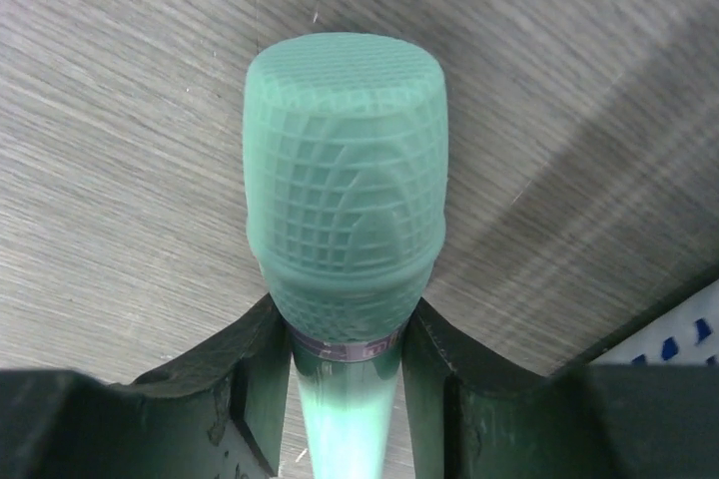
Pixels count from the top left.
Input: How far is the fingertip position from the mint-green microphone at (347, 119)? (Unit: inches)
Output: That's about 3.3 inches.
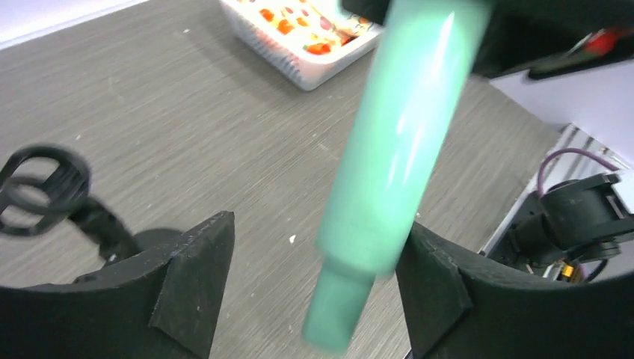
Input: How far is the fingertip position from the white basket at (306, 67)? (Unit: inches)
Output: That's about 14.5 inches.
